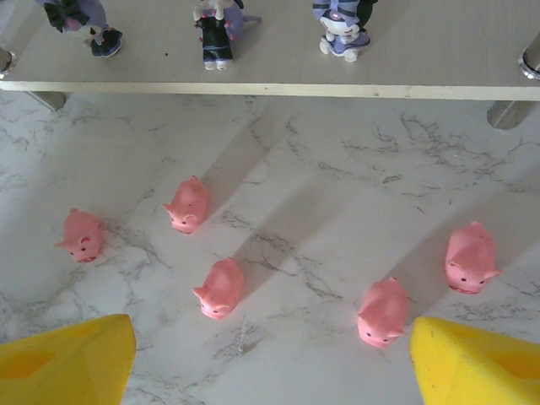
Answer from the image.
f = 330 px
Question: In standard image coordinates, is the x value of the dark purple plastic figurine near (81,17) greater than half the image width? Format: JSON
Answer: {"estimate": "no"}

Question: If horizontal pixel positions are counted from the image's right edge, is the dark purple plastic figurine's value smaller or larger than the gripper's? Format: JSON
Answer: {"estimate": "larger"}

